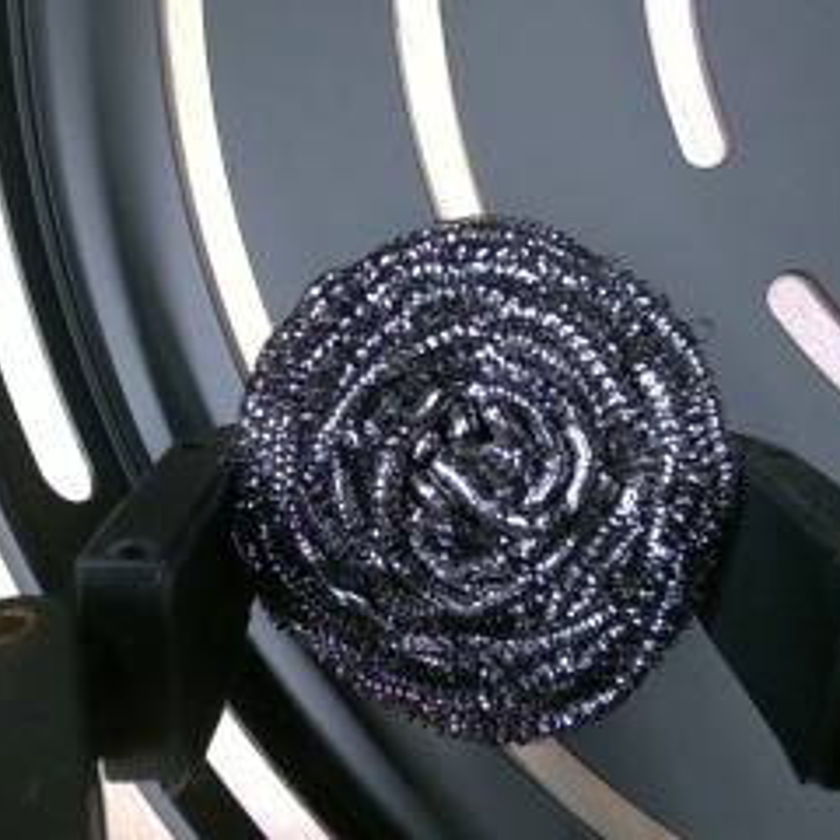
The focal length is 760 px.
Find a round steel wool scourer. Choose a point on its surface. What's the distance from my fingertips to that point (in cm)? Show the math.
Where the fingertips would meet: at (457, 478), depth: about 11.2 cm
Round steel wool scourer: at (488, 474), depth: about 7.1 cm
Forward = object depth - fingertip depth = 7.1 - 11.2 = -4.1 cm
Right of the fingertips: about 0.0 cm
Down from the fingertips: about -0.3 cm
Distance = sqrt(forward^2 + right^2 + down^2) = sqrt((-4.1)^2 + 0.0^2 + (-0.3)^2) = 4.1 cm
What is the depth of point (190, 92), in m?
0.129
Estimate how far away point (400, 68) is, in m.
0.125
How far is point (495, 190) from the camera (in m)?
0.124
